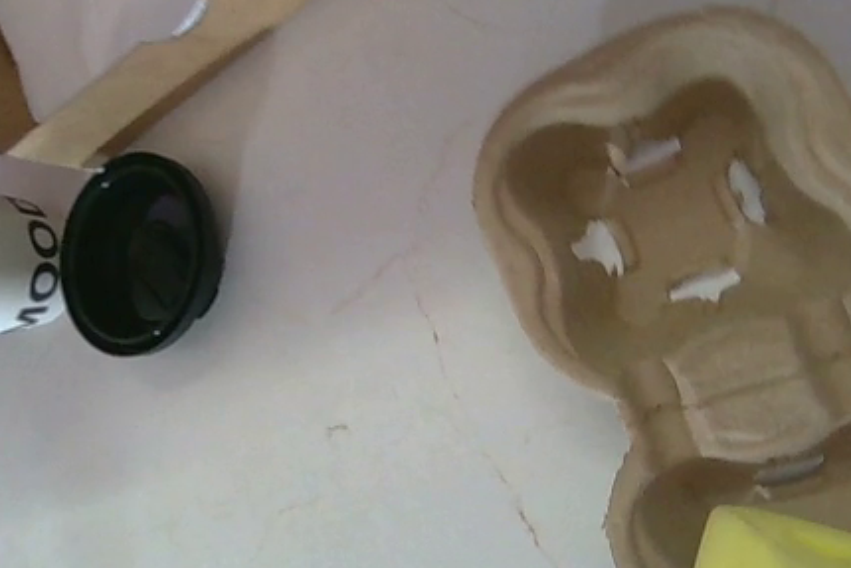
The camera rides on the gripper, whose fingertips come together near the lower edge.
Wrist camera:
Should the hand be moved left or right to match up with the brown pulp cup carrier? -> The lateral correction needed for the brown pulp cup carrier is to the right.
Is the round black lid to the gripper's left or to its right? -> Relative to the gripper, the round black lid is on the left.
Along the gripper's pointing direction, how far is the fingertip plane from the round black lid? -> Counting only the direction the gripper points, the round black lid is ahead of the jaw tips by 9.9in.
